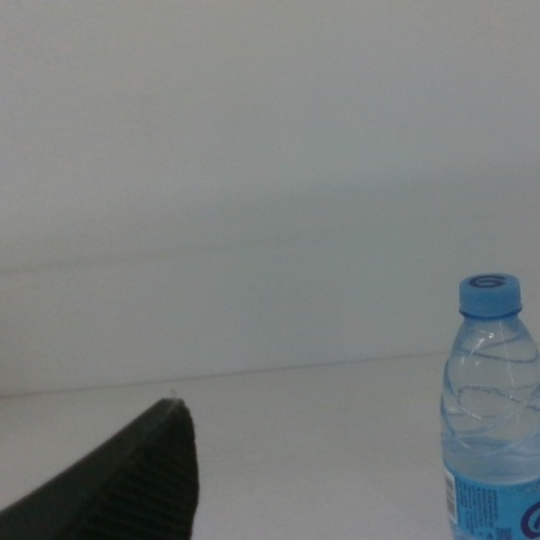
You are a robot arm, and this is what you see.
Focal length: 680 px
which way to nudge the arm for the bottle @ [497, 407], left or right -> Going by the photo, right.
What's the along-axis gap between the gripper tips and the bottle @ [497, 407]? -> Still 206 mm.
